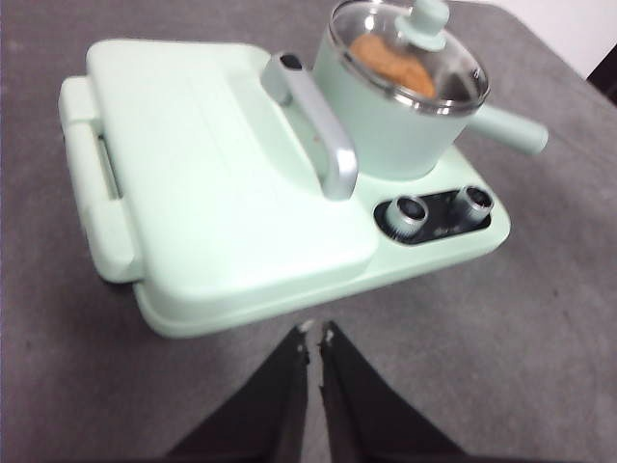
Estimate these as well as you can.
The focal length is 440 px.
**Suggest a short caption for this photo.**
Mint-green cooker with a small lidded pot

**Next: pixel (x=562, y=318) or the orange-brown potato at (x=388, y=62), which is closer to the camera?**
The orange-brown potato at (x=388, y=62) is the nearer one.

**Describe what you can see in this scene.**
A pale mint-green cooking appliance with a large lid and a silver-grey handle sits on a dark, brownish-grey surface. Beside the lid is a small matching pot with a clear cover, holding an orange-brown item, and two knobs sit on a black panel in front of it. Dark gripper fingers reach in from the bottom edge.

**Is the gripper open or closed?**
The two dark fingertips at the bottom of the view are almost touching, so it looks closed or nearly closed.

**Out of the spot at (x=387, y=130) and pixel (x=356, y=385), which is closer in?**
It's pixel (x=356, y=385).

